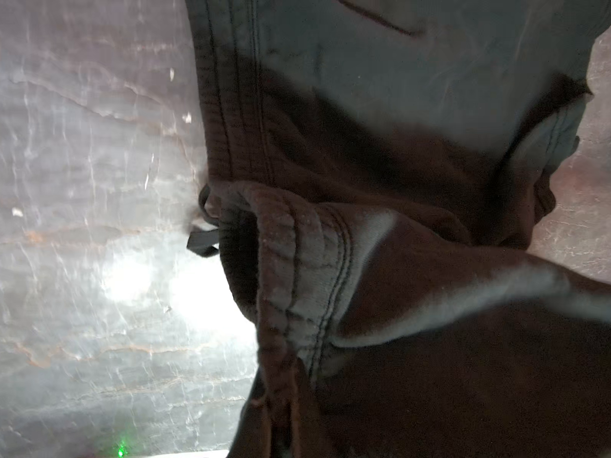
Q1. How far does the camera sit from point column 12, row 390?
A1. approximately 19 cm

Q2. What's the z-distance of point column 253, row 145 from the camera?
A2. approximately 20 cm

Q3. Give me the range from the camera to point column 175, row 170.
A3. approximately 20 cm

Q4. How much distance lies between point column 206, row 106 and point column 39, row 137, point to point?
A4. approximately 12 cm

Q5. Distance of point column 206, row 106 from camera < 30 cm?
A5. yes

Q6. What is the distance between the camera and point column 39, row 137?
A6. approximately 16 cm

